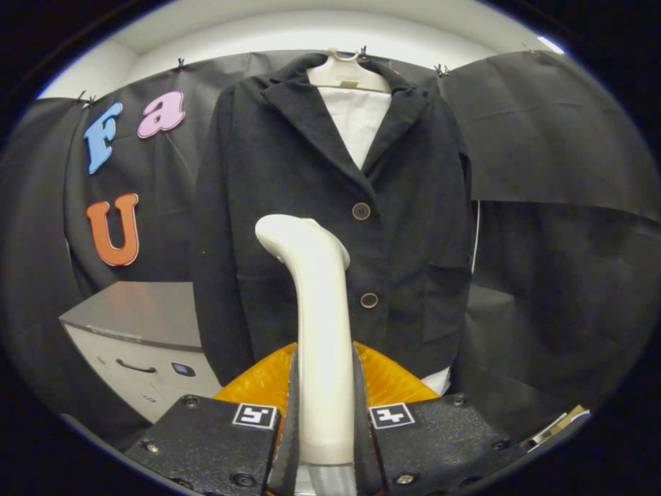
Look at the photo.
From where the camera is, is the garment steamer wand at pixel (318, 328) the more distant one compared to the surface at (354, 276)? Reply YES or NO. NO.
From where the camera is, is the surface at (337, 340) the more distant one compared to the surface at (200, 110)? Reply YES or NO. NO.
From where the camera is, is the surface at (377, 234) the more distant one compared to the surface at (325, 411)? Reply YES or NO. YES.
From where the camera is, is the surface at (426, 366) the more distant one compared to the surface at (504, 238)? Reply YES or NO. NO.
Q: distance between the surface at (354, 276) and the garment steamer wand at pixel (318, 328)? ~6.7 in.
Next, the distance between the surface at (504, 238) and the surface at (426, 366). ~25.7 in.
How far is the surface at (325, 411) from the surface at (377, 234)? ~9.5 in.
